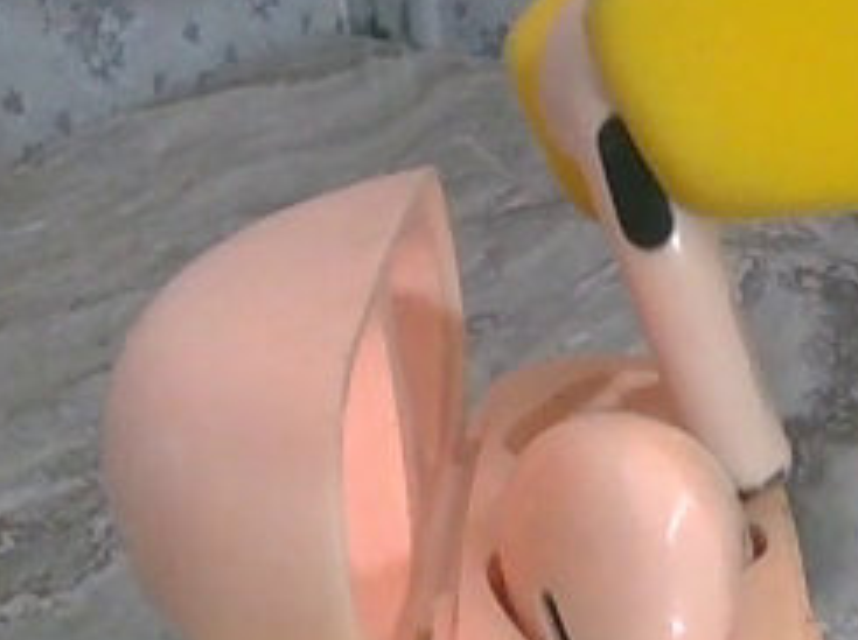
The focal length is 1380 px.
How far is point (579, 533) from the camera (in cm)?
6.7
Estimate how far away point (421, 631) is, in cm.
7.2
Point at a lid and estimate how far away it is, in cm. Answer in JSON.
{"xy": [288, 382], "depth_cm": 6.5}
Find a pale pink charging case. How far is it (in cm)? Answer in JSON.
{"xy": [306, 484], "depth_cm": 6.1}
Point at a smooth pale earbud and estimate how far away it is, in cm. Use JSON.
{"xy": [618, 512], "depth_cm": 6.6}
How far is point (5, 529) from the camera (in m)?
0.38
